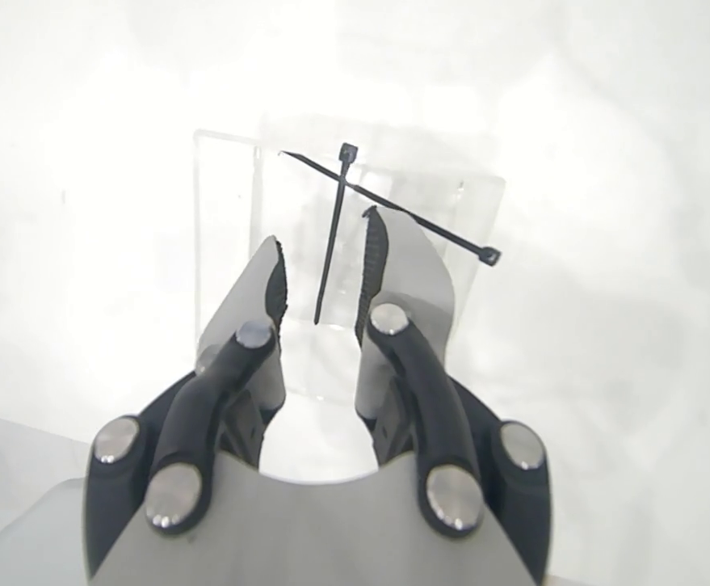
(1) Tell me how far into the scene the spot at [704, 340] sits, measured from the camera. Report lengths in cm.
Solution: 15.9 cm
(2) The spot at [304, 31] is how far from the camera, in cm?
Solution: 12.0 cm
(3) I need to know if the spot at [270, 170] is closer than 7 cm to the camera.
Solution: no
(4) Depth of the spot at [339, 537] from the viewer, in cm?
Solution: 6.0 cm
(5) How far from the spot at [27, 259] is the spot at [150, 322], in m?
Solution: 0.079 m
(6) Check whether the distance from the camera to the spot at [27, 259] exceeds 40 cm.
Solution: no
